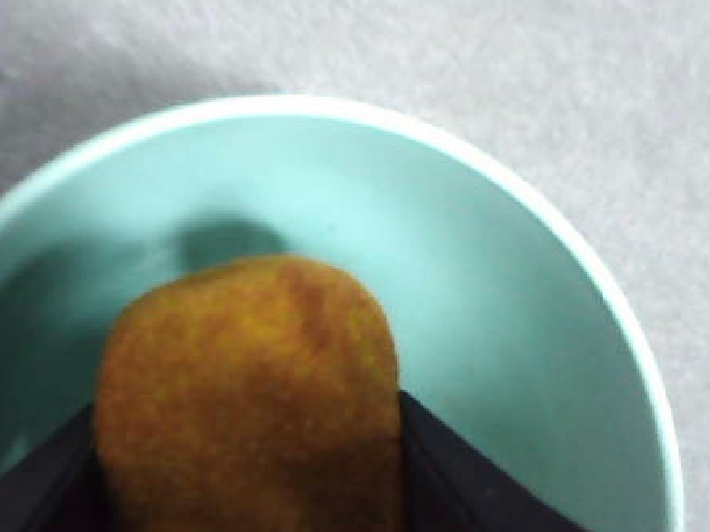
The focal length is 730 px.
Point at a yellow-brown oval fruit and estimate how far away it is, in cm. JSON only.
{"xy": [247, 410], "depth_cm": 10.1}
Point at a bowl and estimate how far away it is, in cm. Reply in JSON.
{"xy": [523, 345], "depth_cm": 13.6}
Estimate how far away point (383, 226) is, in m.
0.144
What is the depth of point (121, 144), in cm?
11.2
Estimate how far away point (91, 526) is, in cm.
10.2
